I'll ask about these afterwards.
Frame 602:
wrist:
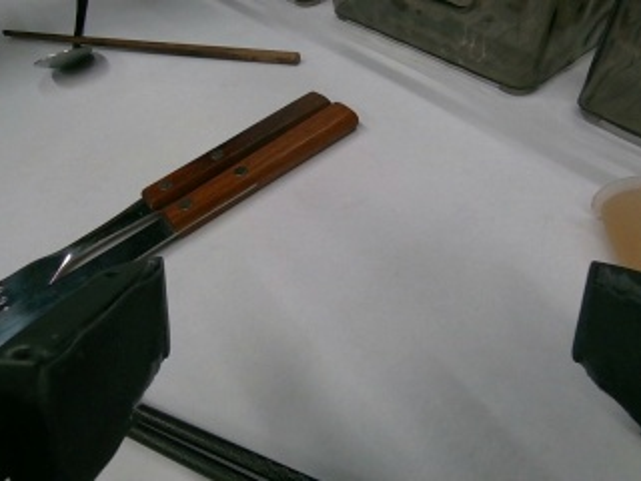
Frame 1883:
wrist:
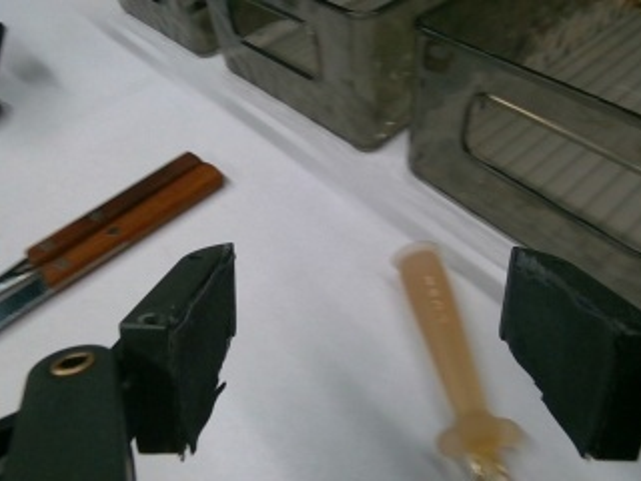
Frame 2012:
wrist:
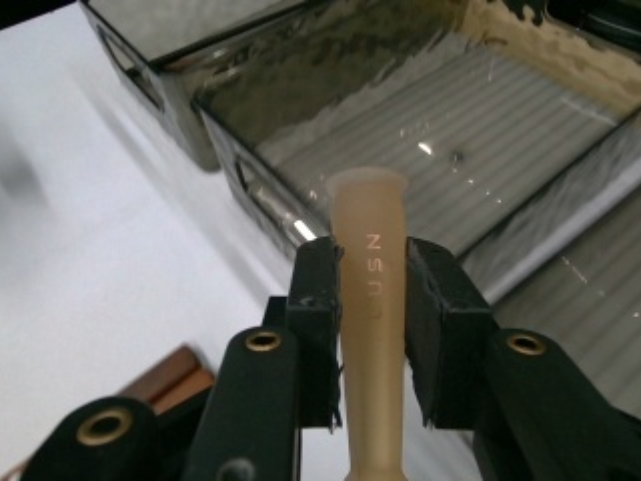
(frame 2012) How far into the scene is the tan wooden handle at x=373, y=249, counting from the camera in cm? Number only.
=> 8.7
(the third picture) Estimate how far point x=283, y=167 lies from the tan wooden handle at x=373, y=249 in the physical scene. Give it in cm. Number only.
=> 21.2
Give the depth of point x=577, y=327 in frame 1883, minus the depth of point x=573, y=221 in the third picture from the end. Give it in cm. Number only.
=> -8.5
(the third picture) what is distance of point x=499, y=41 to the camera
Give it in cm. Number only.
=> 34.1
